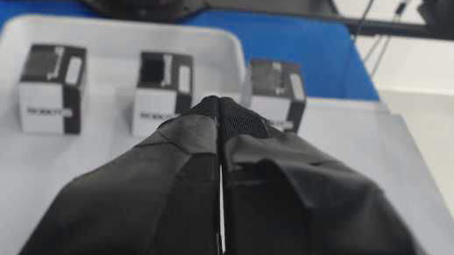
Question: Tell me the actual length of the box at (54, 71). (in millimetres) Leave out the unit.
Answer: 75

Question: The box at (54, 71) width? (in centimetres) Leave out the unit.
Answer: 5

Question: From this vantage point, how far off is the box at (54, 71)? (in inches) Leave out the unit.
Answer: 18

